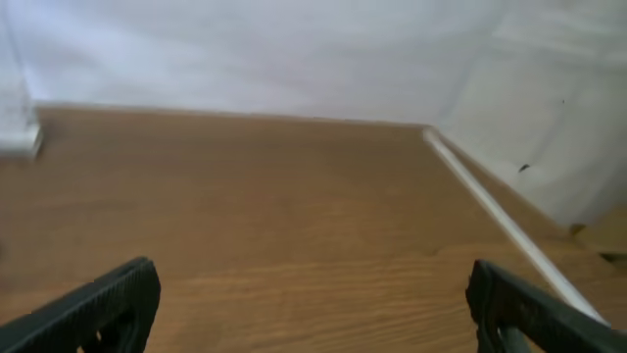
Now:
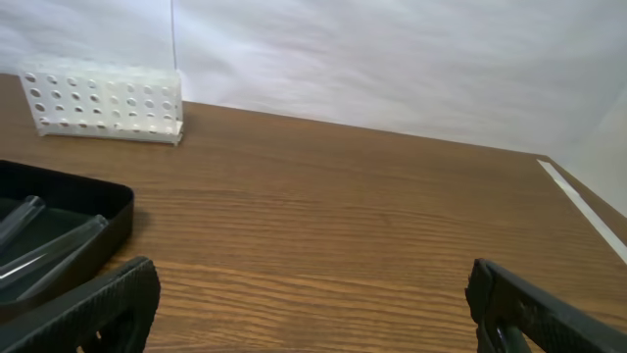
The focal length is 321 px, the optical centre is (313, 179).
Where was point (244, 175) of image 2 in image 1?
[126, 178]
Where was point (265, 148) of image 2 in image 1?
[150, 147]
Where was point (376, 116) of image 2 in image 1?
[269, 102]
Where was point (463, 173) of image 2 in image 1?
[356, 148]
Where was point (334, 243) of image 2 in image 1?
[233, 236]
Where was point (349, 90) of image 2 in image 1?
[237, 77]
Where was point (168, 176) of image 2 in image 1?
[25, 193]
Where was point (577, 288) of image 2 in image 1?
[452, 236]
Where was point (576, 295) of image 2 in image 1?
[452, 242]
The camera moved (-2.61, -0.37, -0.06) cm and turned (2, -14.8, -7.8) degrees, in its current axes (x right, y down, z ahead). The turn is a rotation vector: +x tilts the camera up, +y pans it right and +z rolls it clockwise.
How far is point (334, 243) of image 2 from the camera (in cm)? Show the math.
Same point in image 1: (233, 236)
Lens distortion: small
Corrected for the turn = (233, 236) rotated by (-2, 14.8, 7.8) degrees = (310, 240)
Parallax in x = 310 - 334 = -24 px
Pixels from centre = 310 - 313 = -3 px
Depth = (focal length * move right - pixels from centre * move ahead) / parallax = (321 * (-2.61) - (-3) * (-0.06)) / (-24) = (-837.81 - 0.18) / (-24) = -837.99 / (-24) = 34.9 cm
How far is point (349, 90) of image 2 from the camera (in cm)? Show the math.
Same point in image 1: (237, 77)
Lens distortion: small
Corrected for the turn = (237, 77) rotated by (-2, 14.8, 7.8) degrees = (335, 88)
Parallax in x = 335 - 349 = -14 px
Pixels from centre = 335 - 313 = 22 px
Depth = (focal length * move right - pixels from centre * move ahead) / parallax = (321 * (-2.61) - 22 * (-0.06)) / (-14) = (-837.81 - (-1.32)) / (-14) = -836.49 / (-14) = 59.7 cm
